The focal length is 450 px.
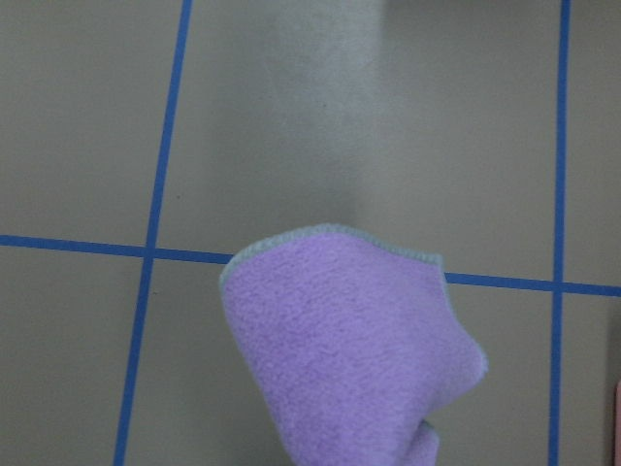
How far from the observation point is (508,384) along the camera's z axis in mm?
425

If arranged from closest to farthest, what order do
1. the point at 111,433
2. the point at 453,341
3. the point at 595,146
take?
the point at 453,341, the point at 111,433, the point at 595,146

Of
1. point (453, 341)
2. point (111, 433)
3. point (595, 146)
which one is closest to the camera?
point (453, 341)

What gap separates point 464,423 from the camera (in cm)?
42.0

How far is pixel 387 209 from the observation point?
1.465 feet

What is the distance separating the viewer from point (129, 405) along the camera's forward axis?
41.9 cm

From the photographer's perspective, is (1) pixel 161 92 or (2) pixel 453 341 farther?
(1) pixel 161 92

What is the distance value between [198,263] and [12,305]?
18.2cm

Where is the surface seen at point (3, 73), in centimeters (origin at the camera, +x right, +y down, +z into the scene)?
(-31.8, -16.3, 46.0)

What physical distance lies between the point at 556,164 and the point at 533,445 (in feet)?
0.90

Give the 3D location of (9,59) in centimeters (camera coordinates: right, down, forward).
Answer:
(-31.3, -17.8, 46.2)

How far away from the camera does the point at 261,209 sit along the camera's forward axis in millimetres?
445

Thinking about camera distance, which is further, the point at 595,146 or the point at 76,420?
the point at 595,146

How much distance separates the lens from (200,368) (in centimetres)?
42.4

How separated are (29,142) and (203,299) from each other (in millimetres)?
238

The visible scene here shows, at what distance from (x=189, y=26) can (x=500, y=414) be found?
1.622 ft

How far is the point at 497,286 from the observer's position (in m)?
0.44

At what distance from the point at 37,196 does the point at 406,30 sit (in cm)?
41.2

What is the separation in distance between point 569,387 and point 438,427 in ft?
0.43

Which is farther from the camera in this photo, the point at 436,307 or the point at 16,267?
the point at 16,267

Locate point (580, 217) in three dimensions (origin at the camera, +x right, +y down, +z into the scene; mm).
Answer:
(269, -14, 447)

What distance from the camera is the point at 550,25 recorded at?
18.67 inches

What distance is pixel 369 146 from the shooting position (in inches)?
17.90
